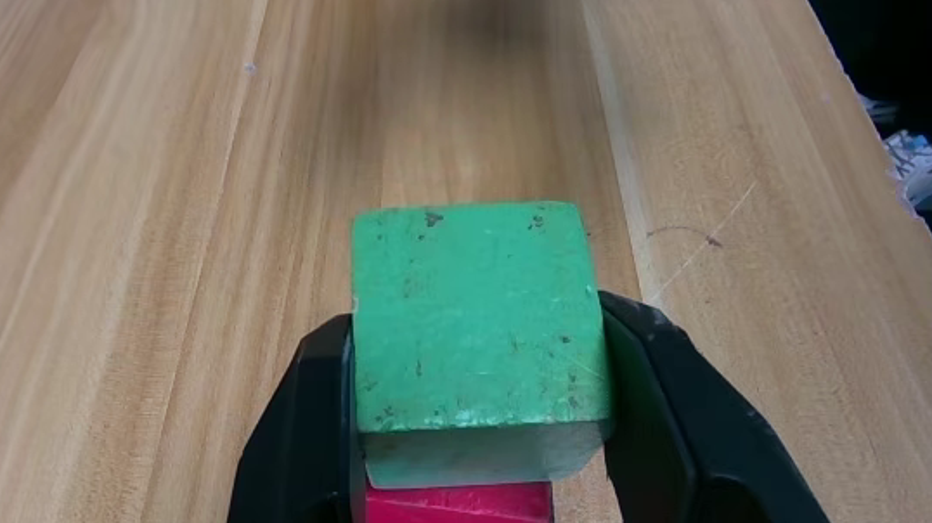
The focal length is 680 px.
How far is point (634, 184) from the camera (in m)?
0.226
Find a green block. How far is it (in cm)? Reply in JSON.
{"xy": [477, 316], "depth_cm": 11.6}
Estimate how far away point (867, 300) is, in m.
0.196
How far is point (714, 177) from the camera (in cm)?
22.5
